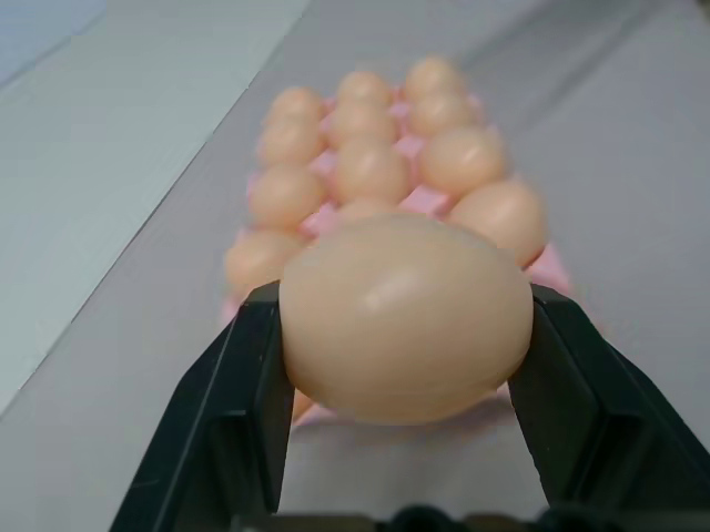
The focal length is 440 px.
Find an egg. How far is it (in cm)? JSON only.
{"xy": [405, 316], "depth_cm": 7.2}
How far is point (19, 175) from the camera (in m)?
0.386
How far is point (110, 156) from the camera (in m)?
0.372
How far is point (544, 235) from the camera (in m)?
0.171
